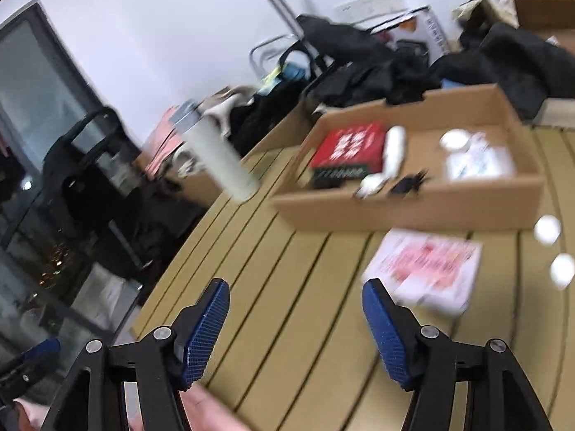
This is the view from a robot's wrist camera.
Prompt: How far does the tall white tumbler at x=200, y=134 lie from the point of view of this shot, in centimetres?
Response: The camera is 40.8 centimetres from the tall white tumbler at x=200, y=134.

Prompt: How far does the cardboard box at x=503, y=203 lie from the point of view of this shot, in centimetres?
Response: The camera is 17.2 centimetres from the cardboard box at x=503, y=203.

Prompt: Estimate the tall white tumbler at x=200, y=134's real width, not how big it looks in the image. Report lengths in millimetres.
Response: Something like 64 millimetres.

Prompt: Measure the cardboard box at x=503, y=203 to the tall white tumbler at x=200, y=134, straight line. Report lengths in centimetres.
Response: Approximately 44.6 centimetres.

